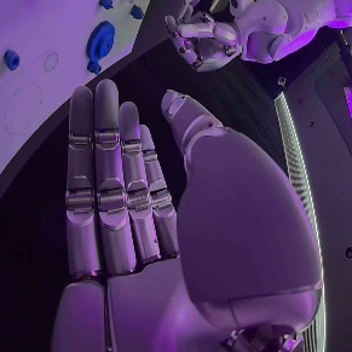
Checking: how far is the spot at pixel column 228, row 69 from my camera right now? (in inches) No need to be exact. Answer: It's 64 in away.
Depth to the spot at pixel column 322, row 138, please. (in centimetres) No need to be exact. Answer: The camera is 141 cm from the spot at pixel column 322, row 138.
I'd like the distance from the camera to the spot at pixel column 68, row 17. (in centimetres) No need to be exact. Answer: Close to 14 cm.
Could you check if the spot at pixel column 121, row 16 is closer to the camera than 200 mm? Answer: no
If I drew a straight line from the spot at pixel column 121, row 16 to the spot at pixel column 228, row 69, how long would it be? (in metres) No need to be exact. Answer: 1.72 m or so.
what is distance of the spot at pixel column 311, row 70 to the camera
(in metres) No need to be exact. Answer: Close to 1.91 m.
